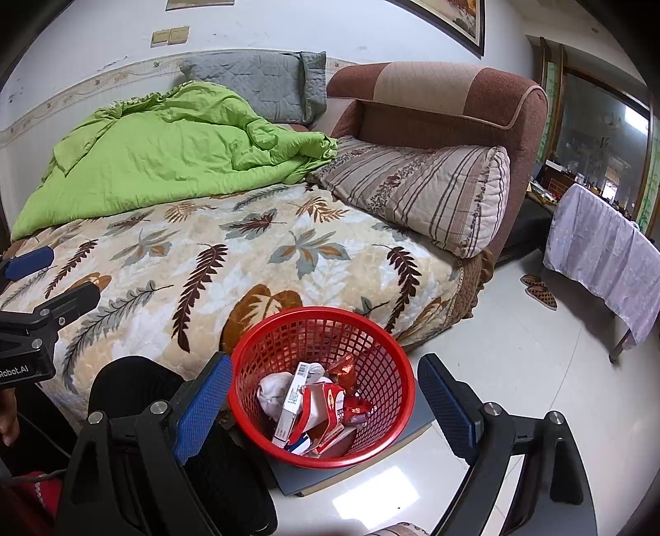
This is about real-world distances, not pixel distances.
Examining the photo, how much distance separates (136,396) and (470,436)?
24.6 cm

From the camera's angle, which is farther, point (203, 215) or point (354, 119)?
point (354, 119)

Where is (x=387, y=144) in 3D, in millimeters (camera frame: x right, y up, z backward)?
(236, 536, -840)

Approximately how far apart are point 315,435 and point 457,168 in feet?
2.013

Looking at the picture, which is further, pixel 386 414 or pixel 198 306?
pixel 198 306

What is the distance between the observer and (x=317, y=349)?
36.9 centimetres

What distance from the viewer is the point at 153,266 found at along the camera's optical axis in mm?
387

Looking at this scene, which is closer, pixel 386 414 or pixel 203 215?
pixel 386 414

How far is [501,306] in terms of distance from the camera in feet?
3.541

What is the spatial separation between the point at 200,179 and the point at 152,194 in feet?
0.530

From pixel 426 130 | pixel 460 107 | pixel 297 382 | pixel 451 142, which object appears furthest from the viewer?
pixel 426 130

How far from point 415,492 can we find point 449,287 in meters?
0.542

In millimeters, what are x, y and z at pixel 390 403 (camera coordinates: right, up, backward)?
(80, -146, -281)

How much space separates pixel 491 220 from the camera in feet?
1.501

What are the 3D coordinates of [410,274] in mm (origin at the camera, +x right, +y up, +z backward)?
(159, 19, -455)

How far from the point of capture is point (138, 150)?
59.0 centimetres

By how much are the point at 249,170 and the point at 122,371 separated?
2.358 ft

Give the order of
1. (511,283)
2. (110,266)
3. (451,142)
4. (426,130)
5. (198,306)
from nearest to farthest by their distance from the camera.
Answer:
(198,306)
(110,266)
(451,142)
(426,130)
(511,283)

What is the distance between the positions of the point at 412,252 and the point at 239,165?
2.084 feet

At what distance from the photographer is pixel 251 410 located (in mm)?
273

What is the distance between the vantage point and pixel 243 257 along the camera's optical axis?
0.427m

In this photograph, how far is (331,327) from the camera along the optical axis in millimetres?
349

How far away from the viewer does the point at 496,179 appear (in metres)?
0.437
